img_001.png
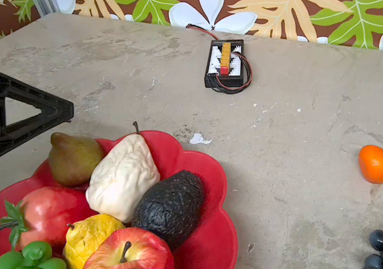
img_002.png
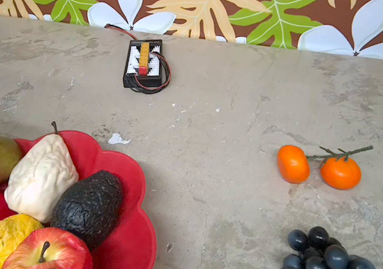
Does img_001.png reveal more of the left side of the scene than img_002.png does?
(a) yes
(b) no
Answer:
a
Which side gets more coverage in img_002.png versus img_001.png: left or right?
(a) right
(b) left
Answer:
a
